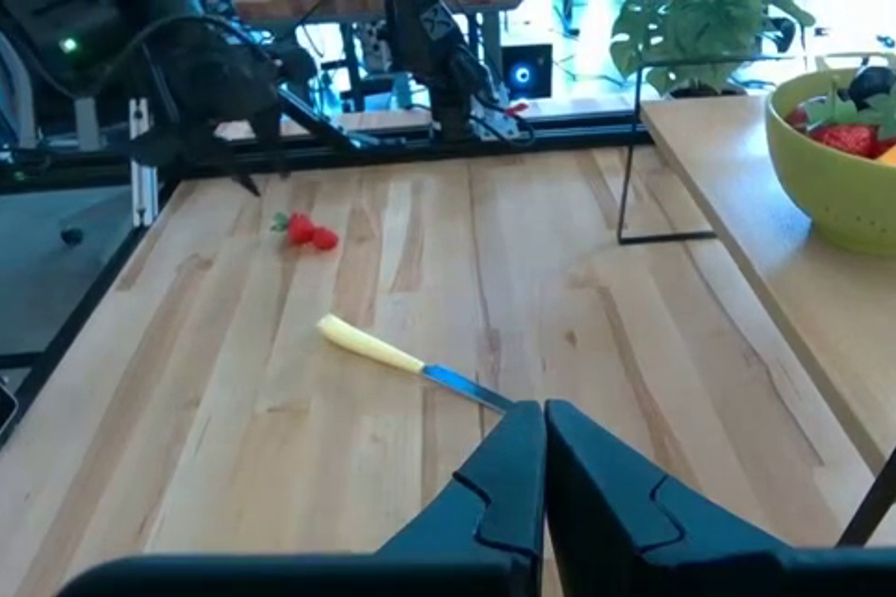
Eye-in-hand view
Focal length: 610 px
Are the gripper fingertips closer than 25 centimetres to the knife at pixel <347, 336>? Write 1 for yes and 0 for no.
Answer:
0
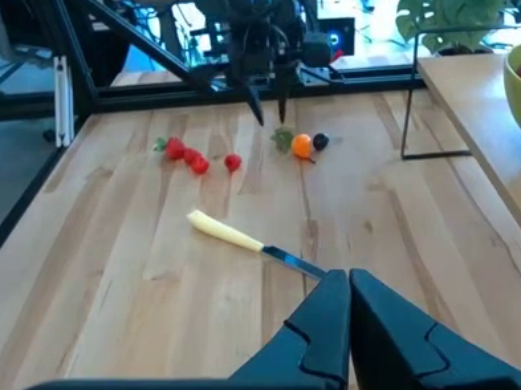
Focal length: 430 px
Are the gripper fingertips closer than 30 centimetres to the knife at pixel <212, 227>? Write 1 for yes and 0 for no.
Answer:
0
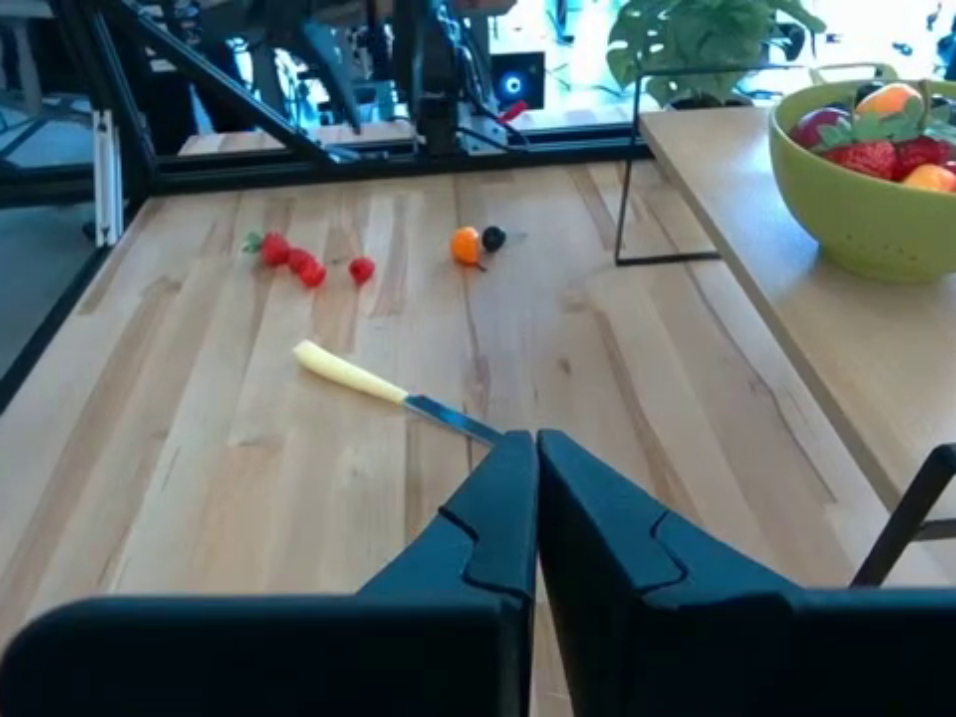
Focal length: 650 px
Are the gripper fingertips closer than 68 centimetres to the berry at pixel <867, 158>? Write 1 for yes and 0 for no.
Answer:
1
